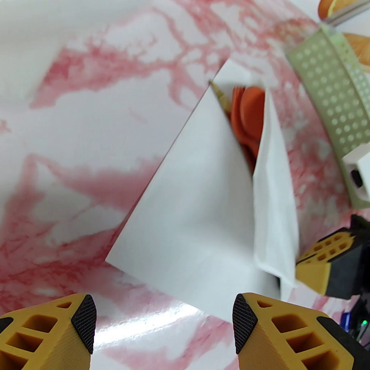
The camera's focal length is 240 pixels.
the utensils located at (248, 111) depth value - 19.1 centimetres.
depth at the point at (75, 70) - 13.6 centimetres.
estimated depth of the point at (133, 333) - 12.8 centimetres.
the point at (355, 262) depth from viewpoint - 16.4 centimetres.
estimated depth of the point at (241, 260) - 18.0 centimetres.
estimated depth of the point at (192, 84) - 18.5 centimetres.
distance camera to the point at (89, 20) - 14.6 centimetres.
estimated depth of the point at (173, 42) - 18.4 centimetres.
